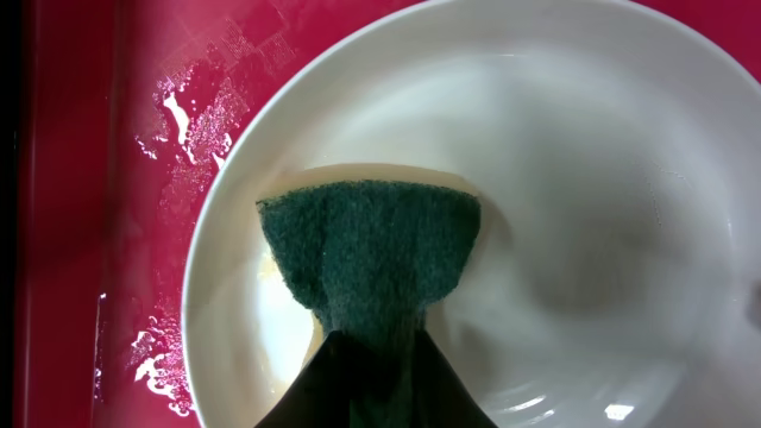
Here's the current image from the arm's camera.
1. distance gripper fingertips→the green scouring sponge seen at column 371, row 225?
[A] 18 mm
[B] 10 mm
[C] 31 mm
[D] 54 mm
C
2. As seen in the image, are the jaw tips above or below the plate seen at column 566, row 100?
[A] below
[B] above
A
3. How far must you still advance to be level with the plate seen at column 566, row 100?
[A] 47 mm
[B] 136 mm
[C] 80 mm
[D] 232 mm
A
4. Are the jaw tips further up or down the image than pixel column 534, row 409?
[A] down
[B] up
B
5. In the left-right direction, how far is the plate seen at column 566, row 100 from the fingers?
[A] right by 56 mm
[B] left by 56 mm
A
